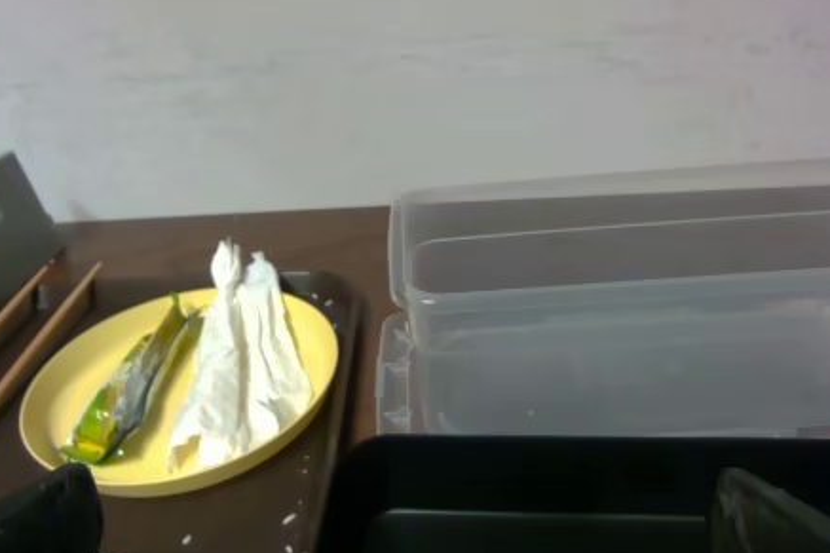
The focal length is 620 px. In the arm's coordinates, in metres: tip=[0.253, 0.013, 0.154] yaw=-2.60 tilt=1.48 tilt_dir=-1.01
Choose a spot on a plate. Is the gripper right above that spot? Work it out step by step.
Plate: at (95, 379)
Going straight down, the gripper lands: below the picture
Error right in the picture ≈ -0.208 m
Error up in the picture ≈ 0.243 m
Picture right, in the arm's axes = (cos(yaw), sin(yaw)) = (cos(-2.60), sin(-2.60)) = (-0.857, -0.516)
Picture up, in the arm's axes = (-sin(yaw), cos(yaw)) = (0.516, -0.857)
Move = error right × picture right + error up × picture up = -0.208 × (-0.857, -0.516) + 0.243 × (0.516, -0.857) = (0.304, -0.101) m
Target = tip + move = (0.253, 0.013) + (0.304, -0.101) = (0.557, -0.088) m
Length of the move = √(0.304² + (-0.101)²) = 0.320 m
Lined up (within 0.02 m)? 0.320 ≥ 0.02, so no
